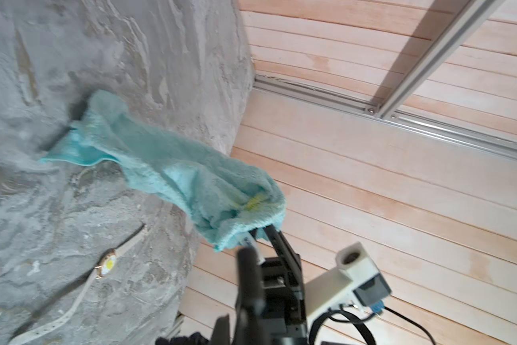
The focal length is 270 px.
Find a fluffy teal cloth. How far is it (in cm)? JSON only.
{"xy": [229, 196], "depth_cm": 26.6}
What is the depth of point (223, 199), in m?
0.261
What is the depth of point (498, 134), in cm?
66.9
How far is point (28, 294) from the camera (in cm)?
25.7
